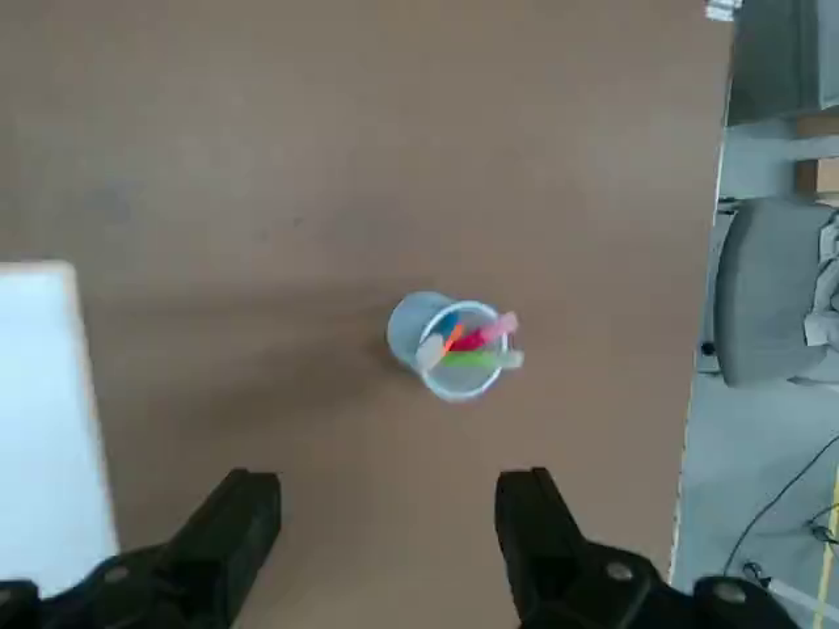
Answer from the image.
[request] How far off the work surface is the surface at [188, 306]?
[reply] 0 millimeters
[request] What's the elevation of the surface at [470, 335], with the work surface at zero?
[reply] 64 millimeters
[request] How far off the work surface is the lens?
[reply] 491 millimeters
